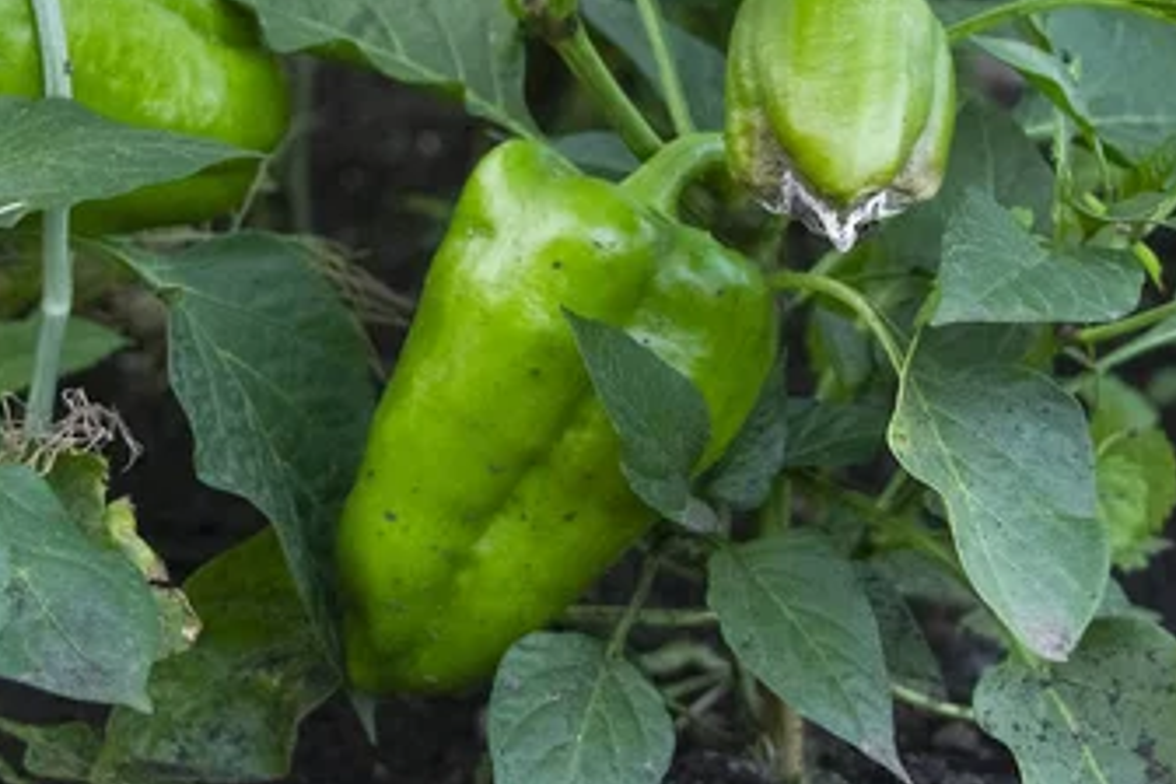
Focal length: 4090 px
<question>For my lab report, what is the width of the large green pepper at (530, 407)? Report lengths in cm. Roughly is fine. Write numbers in words.</question>
<answer>six centimetres</answer>
<question>How much length does the large green pepper at (530, 407) have? Report lengths in cm. Roughly is fine. Write numbers in words.</question>
<answer>thirteen centimetres</answer>
<question>The large green pepper at (530, 407) is how far from the camera? Report lengths in cm. Roughly is fine. Write numbers in words.</question>
<answer>eighty-one centimetres</answer>
